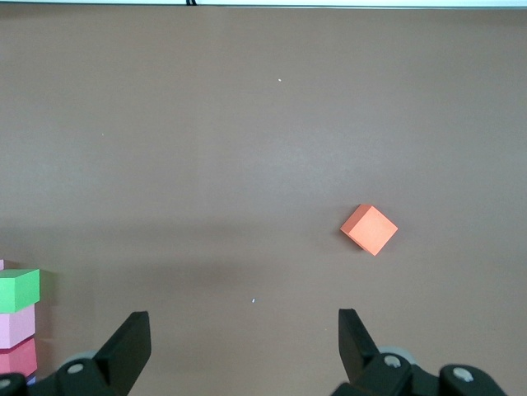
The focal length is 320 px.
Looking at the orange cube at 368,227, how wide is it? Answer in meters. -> 0.073 m
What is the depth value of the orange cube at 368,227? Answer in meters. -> 0.527 m
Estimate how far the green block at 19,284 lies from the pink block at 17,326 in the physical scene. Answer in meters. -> 0.075 m
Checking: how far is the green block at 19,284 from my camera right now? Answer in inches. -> 21.1 in
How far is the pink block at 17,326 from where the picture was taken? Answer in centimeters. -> 54.4 cm
